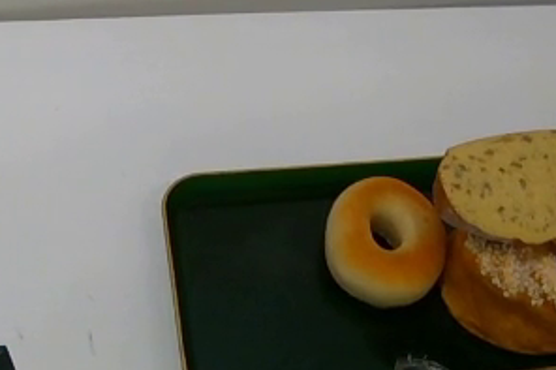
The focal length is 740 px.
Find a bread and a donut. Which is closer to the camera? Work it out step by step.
Bread: at (538, 185), depth: about 43.5 cm
Donut: at (384, 241), depth: about 51.2 cm
Depths: 43.5 < 51.2
Answer: bread
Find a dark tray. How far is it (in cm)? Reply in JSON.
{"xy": [271, 335], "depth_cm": 49.0}
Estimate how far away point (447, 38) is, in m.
0.66
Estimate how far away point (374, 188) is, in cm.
51.1
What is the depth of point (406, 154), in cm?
58.4
